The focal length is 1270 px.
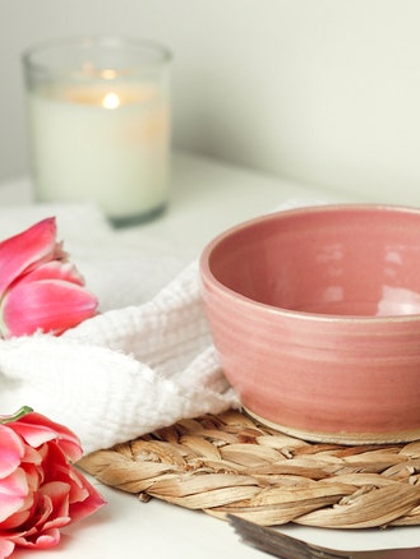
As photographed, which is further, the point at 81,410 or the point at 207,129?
the point at 207,129

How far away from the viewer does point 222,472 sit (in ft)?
1.92

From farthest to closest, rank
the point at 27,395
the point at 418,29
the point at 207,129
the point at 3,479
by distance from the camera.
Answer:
the point at 207,129 → the point at 418,29 → the point at 27,395 → the point at 3,479

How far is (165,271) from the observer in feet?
2.54

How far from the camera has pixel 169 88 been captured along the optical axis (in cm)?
100

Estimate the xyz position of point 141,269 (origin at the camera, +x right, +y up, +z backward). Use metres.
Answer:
(-0.04, 0.01, -0.78)

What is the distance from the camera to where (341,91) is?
1.01m

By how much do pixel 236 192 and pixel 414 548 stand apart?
0.54 m

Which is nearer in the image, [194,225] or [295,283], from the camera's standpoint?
[295,283]

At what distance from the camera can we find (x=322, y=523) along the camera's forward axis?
0.56 meters

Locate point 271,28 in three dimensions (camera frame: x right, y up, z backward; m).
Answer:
(0.05, 0.21, -1.04)

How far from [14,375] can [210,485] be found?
0.13m

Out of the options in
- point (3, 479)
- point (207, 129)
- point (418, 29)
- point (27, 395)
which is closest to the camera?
point (3, 479)

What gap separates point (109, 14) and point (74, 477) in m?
0.74

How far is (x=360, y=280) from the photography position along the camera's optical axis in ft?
2.32

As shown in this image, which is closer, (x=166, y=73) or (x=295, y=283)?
(x=295, y=283)

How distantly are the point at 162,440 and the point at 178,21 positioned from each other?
23.3 inches

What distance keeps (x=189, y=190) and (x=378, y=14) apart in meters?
0.21

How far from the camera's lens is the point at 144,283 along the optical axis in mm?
763

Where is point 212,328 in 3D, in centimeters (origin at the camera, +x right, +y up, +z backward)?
(0, -2, -61)

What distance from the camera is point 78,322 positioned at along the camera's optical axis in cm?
66

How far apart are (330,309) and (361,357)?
0.14 metres

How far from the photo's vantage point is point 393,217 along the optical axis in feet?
2.29
